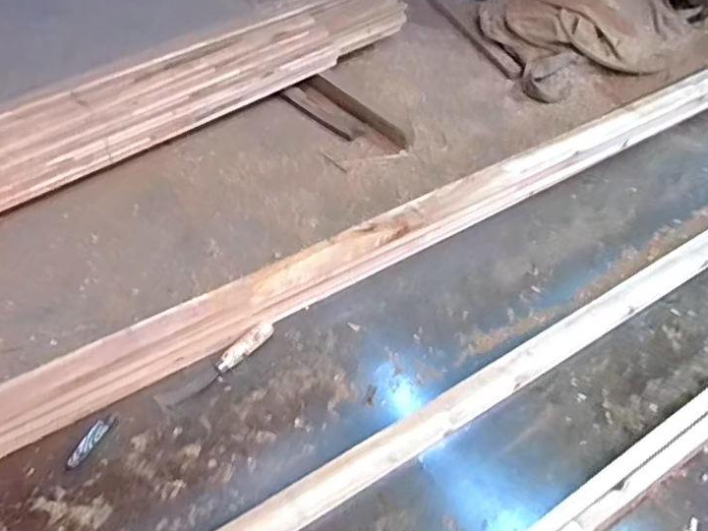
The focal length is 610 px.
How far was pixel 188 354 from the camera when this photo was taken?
2.761 feet

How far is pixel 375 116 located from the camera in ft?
8.83

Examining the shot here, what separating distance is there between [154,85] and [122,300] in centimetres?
104.4

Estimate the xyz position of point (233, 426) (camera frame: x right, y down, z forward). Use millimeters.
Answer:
(-156, 207, 784)

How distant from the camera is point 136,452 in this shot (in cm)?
76.0

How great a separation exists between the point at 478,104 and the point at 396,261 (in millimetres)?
1979

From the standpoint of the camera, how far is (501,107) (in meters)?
2.72

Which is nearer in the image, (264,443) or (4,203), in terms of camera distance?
(264,443)

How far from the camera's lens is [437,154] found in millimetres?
2493

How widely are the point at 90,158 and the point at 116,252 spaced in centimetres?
45.6

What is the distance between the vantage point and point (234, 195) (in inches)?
91.11

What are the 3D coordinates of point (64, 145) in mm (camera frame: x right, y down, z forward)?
(-1084, -451, 2248)

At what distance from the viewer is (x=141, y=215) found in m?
2.22

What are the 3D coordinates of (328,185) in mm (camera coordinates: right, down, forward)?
(-98, -310, 2345)

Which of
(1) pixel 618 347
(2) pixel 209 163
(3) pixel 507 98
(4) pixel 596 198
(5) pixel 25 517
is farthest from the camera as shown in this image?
(3) pixel 507 98

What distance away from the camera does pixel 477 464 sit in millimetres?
734

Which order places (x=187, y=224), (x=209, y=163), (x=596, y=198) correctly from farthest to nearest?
(x=209, y=163), (x=187, y=224), (x=596, y=198)

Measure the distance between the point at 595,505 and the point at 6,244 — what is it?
7.003 ft

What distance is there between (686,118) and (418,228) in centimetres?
69.7

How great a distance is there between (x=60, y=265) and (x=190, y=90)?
940mm

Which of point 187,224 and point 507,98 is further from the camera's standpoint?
point 507,98

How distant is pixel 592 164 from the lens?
114.7 centimetres

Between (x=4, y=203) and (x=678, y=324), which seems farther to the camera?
(x=4, y=203)
